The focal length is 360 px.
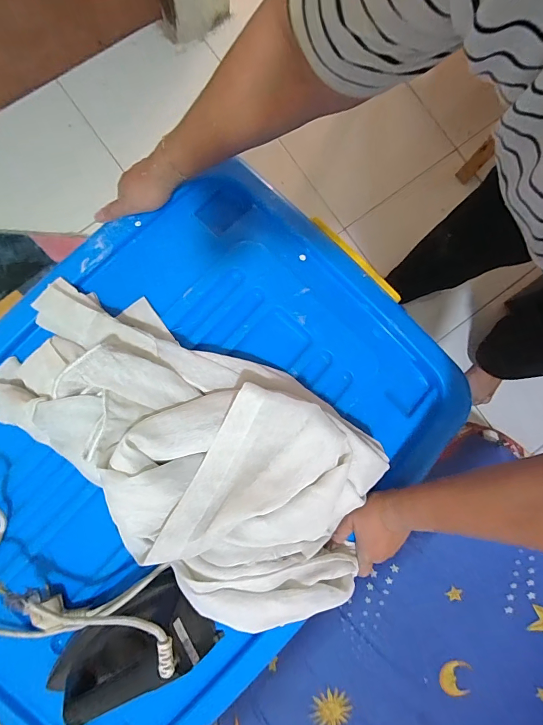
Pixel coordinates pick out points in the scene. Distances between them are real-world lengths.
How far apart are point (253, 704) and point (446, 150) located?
132.0 cm

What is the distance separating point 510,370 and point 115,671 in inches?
37.45

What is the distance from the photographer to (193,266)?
0.496 meters

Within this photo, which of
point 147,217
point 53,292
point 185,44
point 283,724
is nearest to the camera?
point 53,292

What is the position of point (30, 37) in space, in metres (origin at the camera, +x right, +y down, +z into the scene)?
(-0.549, -0.736, 0.840)

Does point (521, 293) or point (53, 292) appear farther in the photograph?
point (521, 293)

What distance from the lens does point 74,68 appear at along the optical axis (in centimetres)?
95.6

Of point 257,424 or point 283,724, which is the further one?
point 283,724

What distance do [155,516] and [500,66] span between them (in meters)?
0.457

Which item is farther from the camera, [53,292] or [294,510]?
[53,292]

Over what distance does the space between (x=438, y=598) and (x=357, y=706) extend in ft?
0.796

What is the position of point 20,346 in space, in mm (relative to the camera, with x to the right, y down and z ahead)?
(-327, -20, 463)

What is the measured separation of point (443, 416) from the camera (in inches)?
20.87

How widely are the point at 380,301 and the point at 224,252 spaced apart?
0.771 ft

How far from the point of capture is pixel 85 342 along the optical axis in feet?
1.417

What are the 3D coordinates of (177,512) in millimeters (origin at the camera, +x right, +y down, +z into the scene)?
(-100, 159, 372)

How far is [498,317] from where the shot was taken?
93.8 cm

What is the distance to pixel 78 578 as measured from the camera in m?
0.437

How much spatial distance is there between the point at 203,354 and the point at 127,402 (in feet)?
0.342

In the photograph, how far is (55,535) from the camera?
44.1cm

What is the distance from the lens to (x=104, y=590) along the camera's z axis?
43.9 centimetres

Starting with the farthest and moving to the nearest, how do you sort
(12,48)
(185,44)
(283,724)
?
1. (185,44)
2. (12,48)
3. (283,724)

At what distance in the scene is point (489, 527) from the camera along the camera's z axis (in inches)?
13.81
